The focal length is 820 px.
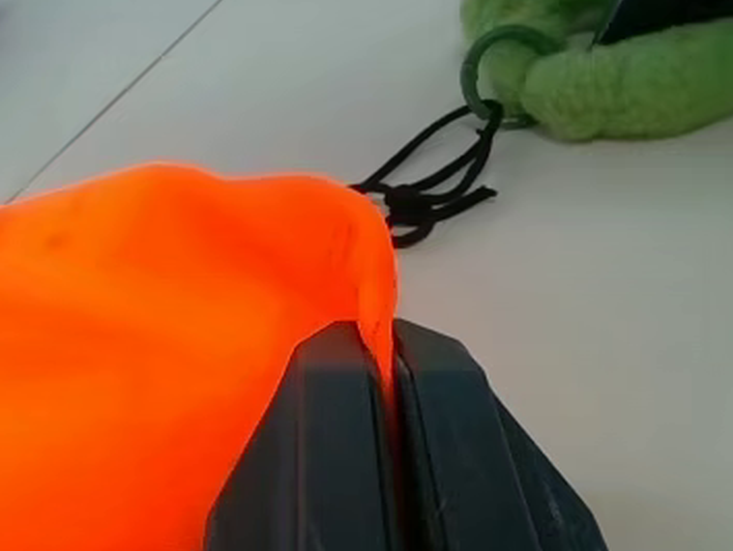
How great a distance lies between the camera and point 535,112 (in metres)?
0.19

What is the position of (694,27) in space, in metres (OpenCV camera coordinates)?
(0.067, -0.051, 0.174)

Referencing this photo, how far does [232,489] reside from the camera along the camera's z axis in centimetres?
6.9

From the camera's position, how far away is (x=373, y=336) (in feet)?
0.29

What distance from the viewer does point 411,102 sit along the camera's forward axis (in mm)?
214

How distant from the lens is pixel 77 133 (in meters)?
0.27

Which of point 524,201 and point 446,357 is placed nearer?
point 446,357

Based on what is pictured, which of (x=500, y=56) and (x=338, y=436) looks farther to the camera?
(x=500, y=56)

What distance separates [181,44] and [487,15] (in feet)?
0.45

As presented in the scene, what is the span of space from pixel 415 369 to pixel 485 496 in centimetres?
1.6

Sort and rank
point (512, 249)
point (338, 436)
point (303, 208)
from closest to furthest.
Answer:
1. point (338, 436)
2. point (303, 208)
3. point (512, 249)

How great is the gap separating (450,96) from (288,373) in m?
0.15

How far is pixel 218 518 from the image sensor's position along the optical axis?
67 mm

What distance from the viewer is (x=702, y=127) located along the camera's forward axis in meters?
0.17

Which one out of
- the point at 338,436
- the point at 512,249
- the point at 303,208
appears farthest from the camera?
the point at 512,249

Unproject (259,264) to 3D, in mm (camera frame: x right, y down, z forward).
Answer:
(-19, -2, 145)

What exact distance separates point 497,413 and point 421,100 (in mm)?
152

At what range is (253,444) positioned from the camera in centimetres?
7.2

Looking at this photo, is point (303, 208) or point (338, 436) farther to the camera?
point (303, 208)

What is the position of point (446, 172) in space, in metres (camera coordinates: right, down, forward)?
(0.018, -0.023, 0.186)

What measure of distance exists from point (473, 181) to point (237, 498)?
0.13 metres

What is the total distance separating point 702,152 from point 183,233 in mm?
103

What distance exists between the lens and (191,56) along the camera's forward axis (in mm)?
288
